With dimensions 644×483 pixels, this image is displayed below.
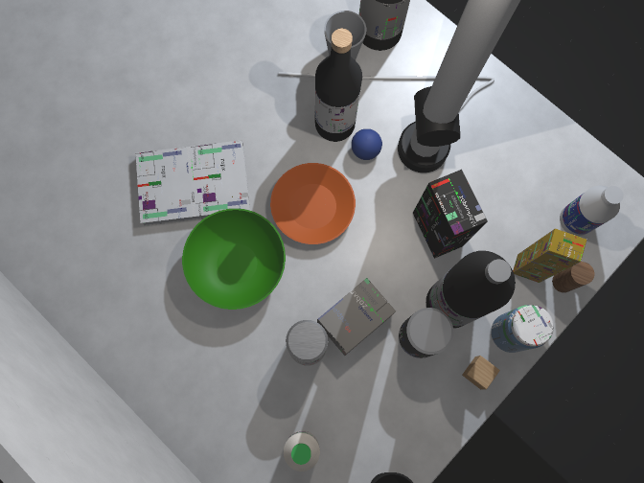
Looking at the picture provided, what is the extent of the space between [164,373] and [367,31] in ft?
2.364

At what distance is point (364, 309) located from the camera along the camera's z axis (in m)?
1.093

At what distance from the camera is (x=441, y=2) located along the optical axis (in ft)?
7.598

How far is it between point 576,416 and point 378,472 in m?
1.137

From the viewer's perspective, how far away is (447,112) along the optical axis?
100.1cm

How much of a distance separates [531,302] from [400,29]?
0.553m

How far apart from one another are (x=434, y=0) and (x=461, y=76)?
5.158 feet

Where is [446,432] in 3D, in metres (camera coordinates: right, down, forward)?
(0.209, 0.322, 1.110)

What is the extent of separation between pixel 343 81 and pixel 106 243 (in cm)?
51.6

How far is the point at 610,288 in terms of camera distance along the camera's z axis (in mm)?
2089

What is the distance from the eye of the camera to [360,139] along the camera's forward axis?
1172 millimetres

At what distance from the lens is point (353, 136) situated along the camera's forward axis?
1.230 m

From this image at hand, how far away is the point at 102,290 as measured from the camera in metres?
1.157

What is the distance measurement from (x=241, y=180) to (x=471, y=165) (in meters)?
0.427

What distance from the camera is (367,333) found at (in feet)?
3.554

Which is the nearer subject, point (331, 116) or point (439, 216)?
point (439, 216)

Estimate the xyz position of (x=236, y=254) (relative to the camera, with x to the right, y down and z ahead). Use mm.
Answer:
(-154, 23, 1172)

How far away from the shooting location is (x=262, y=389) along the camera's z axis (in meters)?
1.122

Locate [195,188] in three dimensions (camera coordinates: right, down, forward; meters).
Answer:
(-0.229, -0.096, 1.181)
